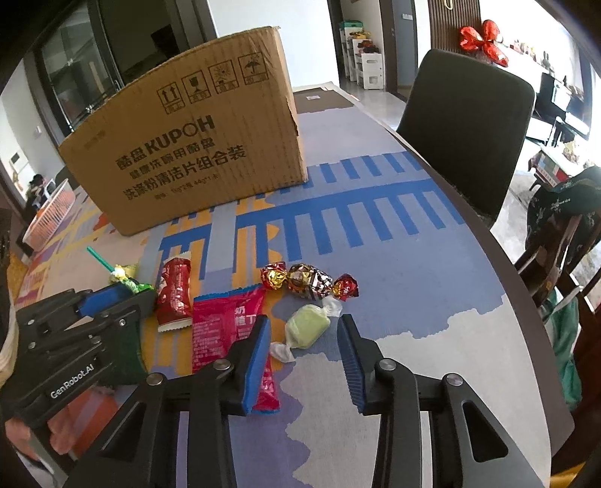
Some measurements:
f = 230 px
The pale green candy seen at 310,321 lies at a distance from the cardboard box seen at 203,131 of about one hundred fifty-nine millimetres.
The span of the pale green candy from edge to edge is twenty millimetres.
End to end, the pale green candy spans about thirty millimetres.
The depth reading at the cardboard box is one hundred forty-nine millimetres.
